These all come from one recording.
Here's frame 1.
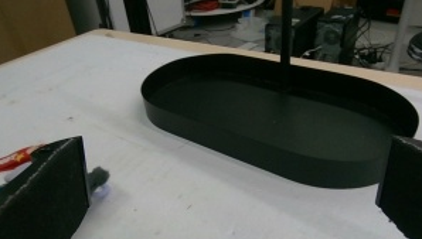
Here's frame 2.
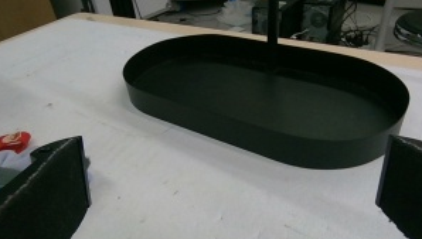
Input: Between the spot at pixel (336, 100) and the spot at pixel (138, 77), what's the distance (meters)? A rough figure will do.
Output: 0.23
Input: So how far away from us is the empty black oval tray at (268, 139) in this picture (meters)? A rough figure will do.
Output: 0.24
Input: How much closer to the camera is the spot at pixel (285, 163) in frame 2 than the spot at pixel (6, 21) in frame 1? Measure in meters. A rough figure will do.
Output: 1.25
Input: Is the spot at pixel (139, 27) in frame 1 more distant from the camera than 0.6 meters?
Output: yes
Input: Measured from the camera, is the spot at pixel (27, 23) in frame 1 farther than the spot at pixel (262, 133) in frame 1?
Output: yes
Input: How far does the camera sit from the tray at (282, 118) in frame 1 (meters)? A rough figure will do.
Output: 0.34
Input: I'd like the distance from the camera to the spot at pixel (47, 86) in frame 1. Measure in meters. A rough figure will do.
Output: 0.47
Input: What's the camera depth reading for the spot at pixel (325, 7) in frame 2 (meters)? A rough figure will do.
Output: 1.57
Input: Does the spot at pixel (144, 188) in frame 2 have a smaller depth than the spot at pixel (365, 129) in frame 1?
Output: yes
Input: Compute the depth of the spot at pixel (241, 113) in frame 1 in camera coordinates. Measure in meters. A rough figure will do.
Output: 0.35
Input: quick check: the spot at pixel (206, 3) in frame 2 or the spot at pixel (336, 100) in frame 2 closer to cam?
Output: spot at pixel (336, 100) in frame 2
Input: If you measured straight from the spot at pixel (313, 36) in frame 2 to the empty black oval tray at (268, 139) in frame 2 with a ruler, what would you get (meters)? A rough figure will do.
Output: 1.57
